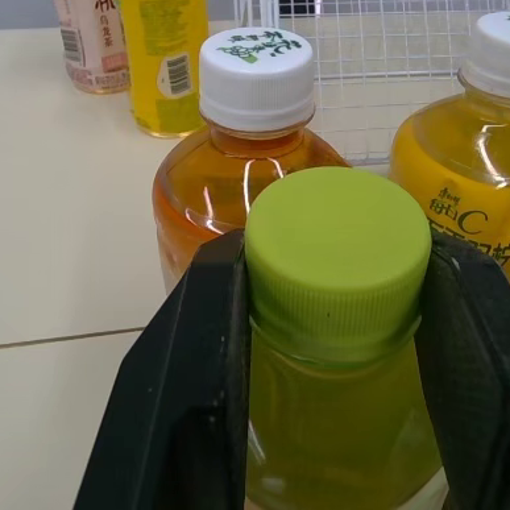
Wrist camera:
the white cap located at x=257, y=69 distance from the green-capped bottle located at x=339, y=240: 4.8 cm
